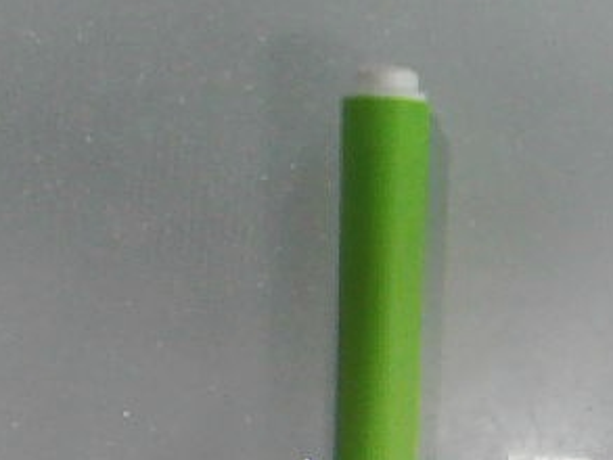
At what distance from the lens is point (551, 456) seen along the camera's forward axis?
0.648 ft

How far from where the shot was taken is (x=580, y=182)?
19.4cm

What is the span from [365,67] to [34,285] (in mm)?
77

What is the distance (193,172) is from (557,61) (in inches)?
2.85

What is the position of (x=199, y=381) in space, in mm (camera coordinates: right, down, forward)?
(-21, 30, 205)

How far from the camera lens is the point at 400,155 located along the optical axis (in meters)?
0.18

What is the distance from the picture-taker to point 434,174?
19.7 cm

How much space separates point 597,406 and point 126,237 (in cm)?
9.7

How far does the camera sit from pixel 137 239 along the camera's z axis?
20.4cm

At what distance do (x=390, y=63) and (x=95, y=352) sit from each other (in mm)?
80

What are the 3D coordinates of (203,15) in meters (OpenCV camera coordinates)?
(-0.019, -0.040, 0.200)

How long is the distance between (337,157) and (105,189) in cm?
4.5

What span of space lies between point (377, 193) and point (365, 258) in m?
0.01

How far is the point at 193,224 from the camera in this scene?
0.20 metres

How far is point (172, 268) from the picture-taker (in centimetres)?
20.4

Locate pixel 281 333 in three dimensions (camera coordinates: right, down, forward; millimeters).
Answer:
(-5, 20, 203)

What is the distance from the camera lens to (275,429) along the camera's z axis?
0.20 meters

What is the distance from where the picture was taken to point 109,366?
207 millimetres
